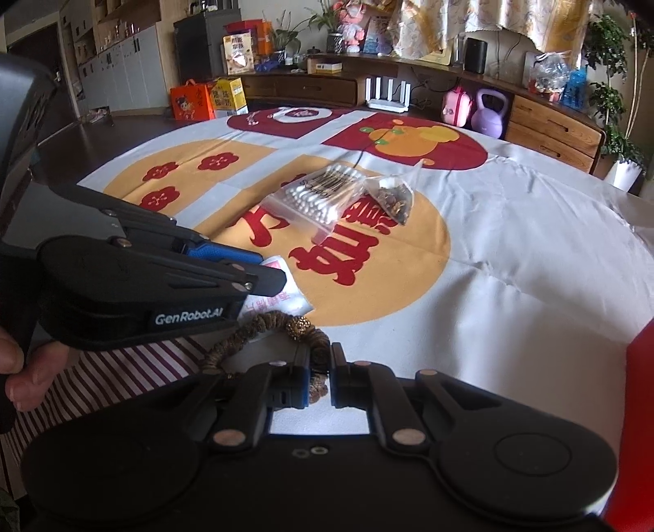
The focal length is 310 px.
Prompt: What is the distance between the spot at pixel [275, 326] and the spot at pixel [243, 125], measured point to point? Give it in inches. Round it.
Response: About 17 in

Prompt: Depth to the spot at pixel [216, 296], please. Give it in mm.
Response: About 102 mm

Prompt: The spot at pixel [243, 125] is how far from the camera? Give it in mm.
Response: About 456 mm

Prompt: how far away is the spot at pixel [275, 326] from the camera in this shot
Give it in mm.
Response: About 166 mm

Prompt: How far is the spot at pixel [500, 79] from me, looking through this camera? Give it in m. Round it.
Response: About 1.19 m

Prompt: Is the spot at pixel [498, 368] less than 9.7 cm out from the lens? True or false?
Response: False

